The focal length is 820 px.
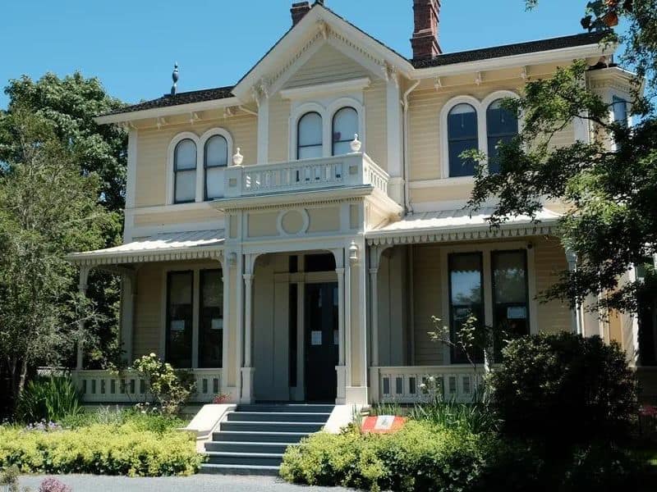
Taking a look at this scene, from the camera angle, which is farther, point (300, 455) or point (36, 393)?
point (36, 393)

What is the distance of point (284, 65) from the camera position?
19906 millimetres

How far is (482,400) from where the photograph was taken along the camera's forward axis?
1489 cm

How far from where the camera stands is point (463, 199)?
60.3 ft

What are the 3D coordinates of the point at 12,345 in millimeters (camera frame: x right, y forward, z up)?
(-6779, 17703, -2142)

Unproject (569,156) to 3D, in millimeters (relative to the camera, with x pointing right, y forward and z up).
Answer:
(3524, 12055, 1315)

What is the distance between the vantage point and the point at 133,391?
18203 mm

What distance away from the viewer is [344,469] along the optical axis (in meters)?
12.4

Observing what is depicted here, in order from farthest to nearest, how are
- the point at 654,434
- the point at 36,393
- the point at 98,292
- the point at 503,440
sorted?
the point at 98,292 > the point at 36,393 > the point at 654,434 > the point at 503,440

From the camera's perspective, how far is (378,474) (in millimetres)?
11984

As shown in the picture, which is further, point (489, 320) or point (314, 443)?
point (489, 320)

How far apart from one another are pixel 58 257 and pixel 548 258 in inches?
423

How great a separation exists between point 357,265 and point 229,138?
6317 millimetres

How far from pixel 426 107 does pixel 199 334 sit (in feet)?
25.5

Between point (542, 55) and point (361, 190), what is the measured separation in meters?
5.25

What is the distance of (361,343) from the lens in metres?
16.0

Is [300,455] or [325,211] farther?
[325,211]

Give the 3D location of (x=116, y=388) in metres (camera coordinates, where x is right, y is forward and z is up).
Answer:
(-4.73, 18.39, -3.18)

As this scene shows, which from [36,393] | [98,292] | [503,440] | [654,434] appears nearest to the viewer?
[503,440]

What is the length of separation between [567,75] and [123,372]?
1132 cm

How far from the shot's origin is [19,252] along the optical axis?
17516 mm

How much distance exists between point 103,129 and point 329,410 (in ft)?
62.4

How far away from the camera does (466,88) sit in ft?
61.7
